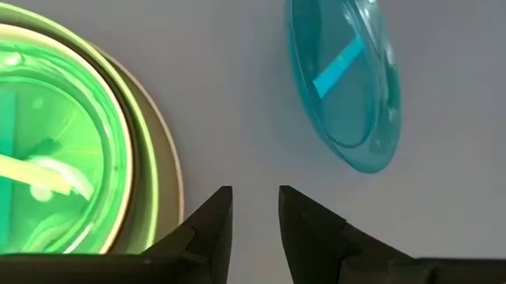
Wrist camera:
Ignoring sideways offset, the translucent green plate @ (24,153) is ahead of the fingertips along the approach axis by 0.08 metres.
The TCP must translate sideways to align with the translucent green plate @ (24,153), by 0.15 metres left.
